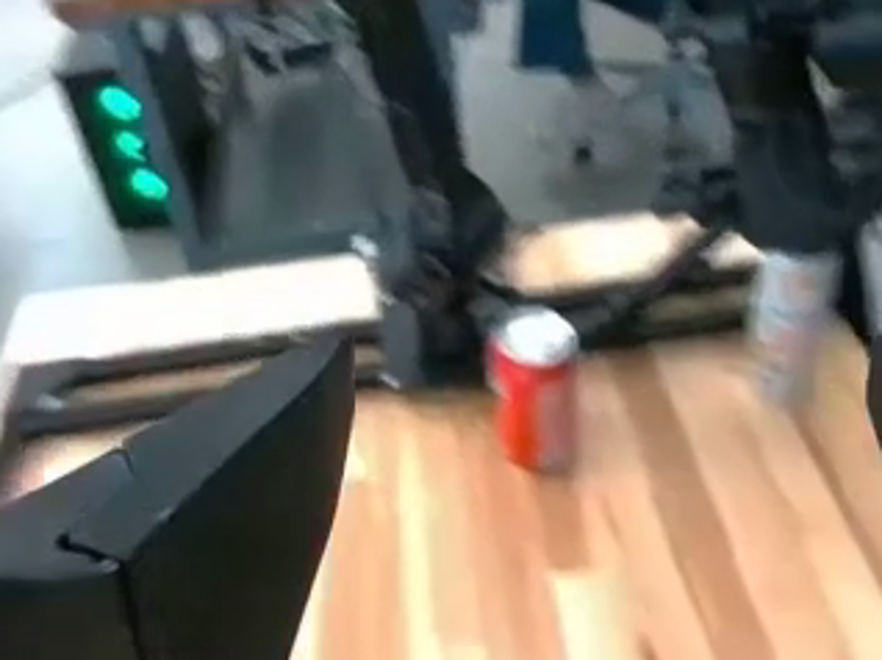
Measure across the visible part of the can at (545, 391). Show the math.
Real size ~ 6.1 cm
Edges: (495, 391), (578, 391)
Size in pixels = 578 - 495 = 83 px
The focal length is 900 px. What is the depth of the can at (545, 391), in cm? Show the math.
Depth = focal length * real size / size in pixels = 900 * 6.1 / 83 = 66.1 cm
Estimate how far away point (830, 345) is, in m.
0.81
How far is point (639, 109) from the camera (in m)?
2.75
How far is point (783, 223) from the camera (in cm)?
56.9
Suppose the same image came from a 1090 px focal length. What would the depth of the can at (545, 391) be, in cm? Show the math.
Depth = focal length * real size / size in pixels = 1090 * 6.1 / 83 = 80.1 cm
